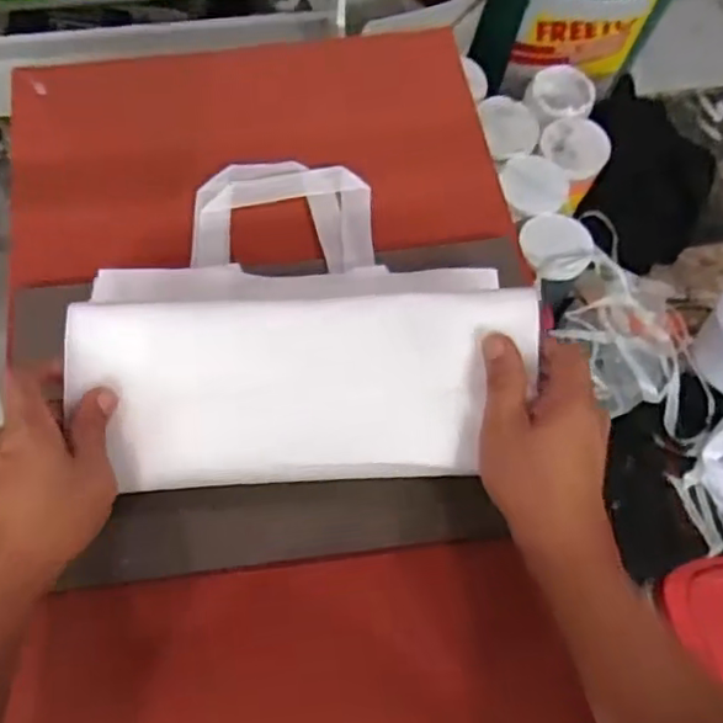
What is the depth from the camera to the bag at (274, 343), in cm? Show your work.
Edge pixels: (63, 331), (540, 331)
Actual size across the line of sight ≈ 33.4 cm
Size in pixels = 540 − 63 = 477 px
Focal length ≈ 730 px
Depth = focal length × actual size / size in pixels = 730 × 33.4 / 477 = 51.1 cm
